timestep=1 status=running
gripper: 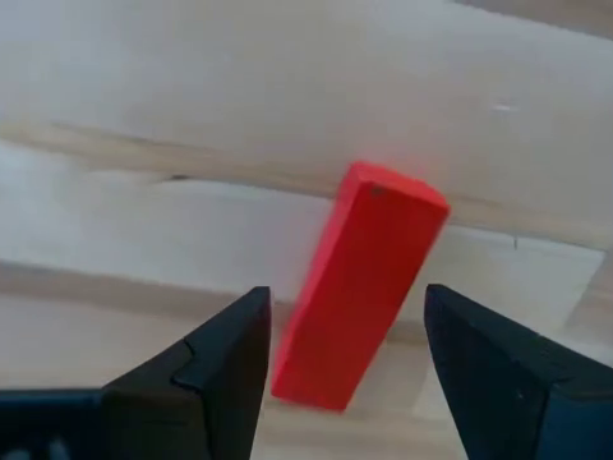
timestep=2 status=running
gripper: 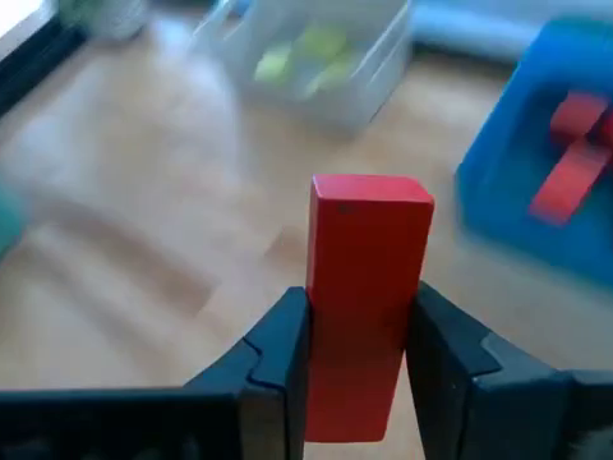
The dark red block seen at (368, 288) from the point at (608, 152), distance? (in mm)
349 mm
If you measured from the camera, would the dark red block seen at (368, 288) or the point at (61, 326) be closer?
The dark red block seen at (368, 288)
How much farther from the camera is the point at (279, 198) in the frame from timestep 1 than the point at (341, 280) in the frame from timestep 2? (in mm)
22 mm
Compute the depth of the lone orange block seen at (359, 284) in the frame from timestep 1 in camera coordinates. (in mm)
113 mm
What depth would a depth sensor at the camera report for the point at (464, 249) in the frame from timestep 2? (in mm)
335 mm
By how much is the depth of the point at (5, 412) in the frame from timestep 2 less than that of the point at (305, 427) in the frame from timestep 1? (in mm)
120 mm
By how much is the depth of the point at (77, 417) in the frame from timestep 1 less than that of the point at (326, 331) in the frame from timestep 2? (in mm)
63 mm
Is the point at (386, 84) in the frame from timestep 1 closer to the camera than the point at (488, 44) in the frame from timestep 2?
Yep
